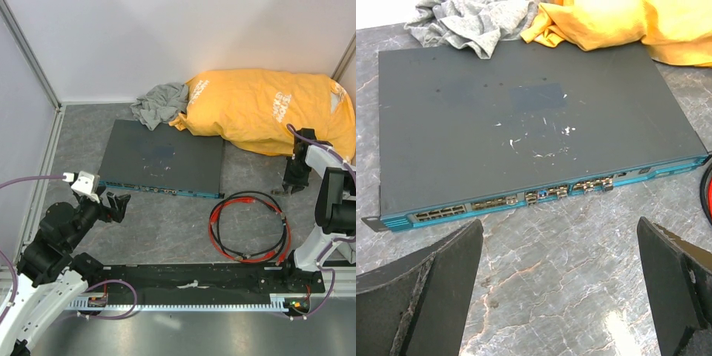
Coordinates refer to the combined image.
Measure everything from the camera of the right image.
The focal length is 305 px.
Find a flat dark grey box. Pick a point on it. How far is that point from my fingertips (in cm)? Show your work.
Where the fingertips would meet: pixel (560, 225), depth ≈ 14.9 cm
Flat dark grey box: pixel (528, 116), depth ≈ 43.5 cm
Forward = object depth - fingertip depth = 43.5 - 14.9 = 28.6 cm
Right of the fingertips ≈ -4.8 cm
Down from the fingertips ≈ -12.0 cm
Straight-line distance = √(forward² + right² + down²) = √(28.6² + (-4.8)² + (-12.0)²) = 31.4 cm
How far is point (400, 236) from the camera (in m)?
0.375
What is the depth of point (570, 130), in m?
0.432
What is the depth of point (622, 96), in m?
0.477
